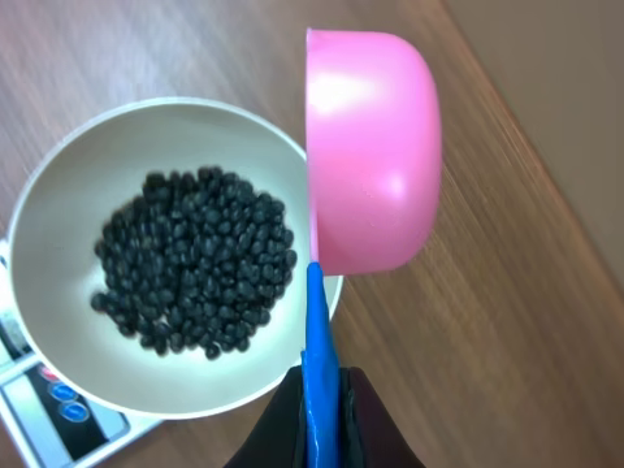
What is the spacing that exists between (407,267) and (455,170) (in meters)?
0.103

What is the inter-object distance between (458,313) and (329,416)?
311 millimetres

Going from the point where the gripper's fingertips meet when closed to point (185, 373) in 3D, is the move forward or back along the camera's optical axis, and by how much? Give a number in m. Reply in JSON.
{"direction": "forward", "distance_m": 0.160}

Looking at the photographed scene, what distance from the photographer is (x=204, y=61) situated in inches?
13.94

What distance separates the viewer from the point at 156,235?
266 mm

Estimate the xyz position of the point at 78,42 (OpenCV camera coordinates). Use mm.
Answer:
(-184, -151, 337)

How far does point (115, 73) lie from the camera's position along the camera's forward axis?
1.108 feet

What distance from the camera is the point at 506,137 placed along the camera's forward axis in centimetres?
39.7

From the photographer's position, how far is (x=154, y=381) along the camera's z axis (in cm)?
23.9

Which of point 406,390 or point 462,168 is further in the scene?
point 462,168

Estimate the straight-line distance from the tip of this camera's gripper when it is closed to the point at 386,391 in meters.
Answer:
0.258

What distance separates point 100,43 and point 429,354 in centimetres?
36.5

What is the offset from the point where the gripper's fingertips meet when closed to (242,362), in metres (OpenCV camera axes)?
(-0.046, 0.045, 0.168)

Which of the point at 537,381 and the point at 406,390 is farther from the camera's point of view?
the point at 537,381

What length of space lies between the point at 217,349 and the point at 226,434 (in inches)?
3.07

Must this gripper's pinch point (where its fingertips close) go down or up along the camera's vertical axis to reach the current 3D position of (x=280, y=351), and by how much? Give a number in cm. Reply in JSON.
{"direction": "down", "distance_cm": 3.5}

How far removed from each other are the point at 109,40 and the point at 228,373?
278 millimetres

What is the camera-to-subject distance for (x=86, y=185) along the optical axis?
24.7cm

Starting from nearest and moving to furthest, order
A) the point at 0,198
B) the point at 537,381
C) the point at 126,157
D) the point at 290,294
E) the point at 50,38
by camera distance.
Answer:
the point at 126,157, the point at 290,294, the point at 0,198, the point at 50,38, the point at 537,381

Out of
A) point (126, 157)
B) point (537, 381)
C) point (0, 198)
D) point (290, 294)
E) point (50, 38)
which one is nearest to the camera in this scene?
point (126, 157)

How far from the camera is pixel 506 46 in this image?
37.7cm

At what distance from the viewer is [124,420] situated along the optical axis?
27.2 cm

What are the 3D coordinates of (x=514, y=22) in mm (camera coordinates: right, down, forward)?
(177, -185, 360)

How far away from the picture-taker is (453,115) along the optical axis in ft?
1.280

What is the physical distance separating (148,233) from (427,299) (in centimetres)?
22.3

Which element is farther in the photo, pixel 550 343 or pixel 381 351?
pixel 550 343

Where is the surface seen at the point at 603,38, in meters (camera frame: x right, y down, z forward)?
(0.218, -0.146, 0.303)
